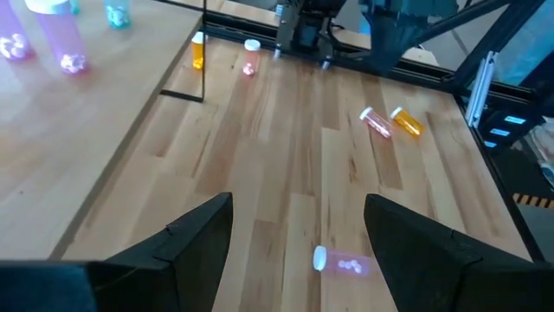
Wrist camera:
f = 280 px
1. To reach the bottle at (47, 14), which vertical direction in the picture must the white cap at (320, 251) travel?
up
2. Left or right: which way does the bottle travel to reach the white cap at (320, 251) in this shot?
right
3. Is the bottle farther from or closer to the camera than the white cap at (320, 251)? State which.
closer
